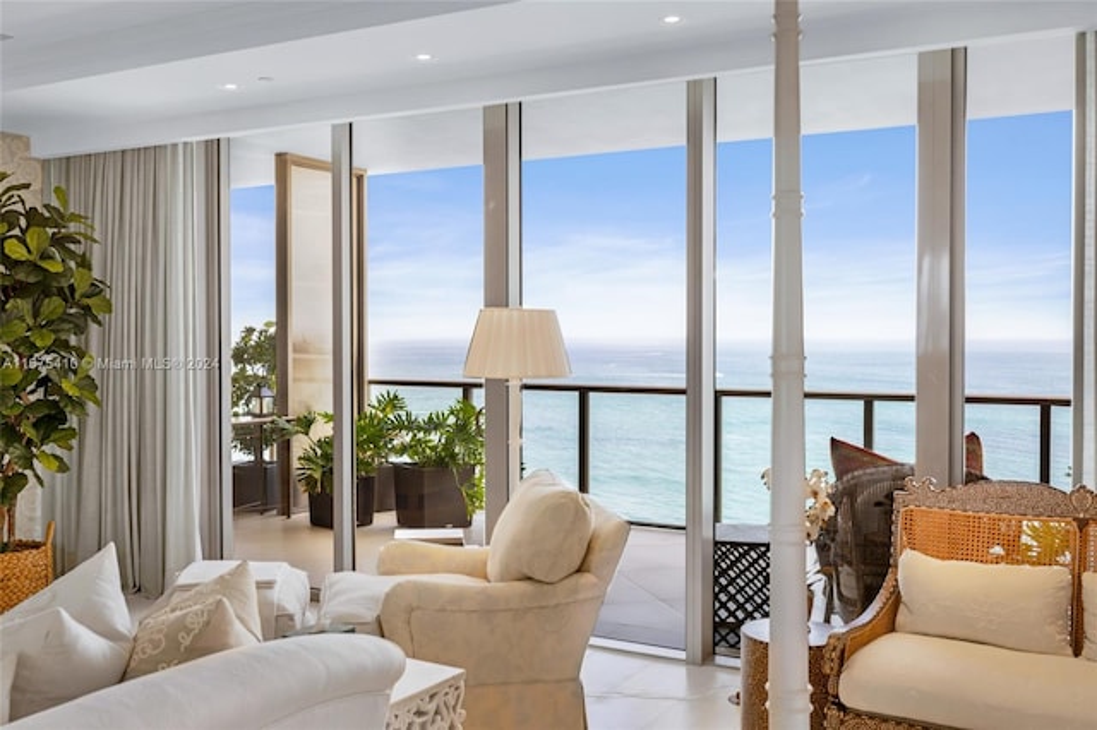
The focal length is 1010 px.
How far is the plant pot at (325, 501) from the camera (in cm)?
519.7
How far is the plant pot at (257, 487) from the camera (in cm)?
547.3
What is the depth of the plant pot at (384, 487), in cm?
504.7
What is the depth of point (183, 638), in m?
1.946
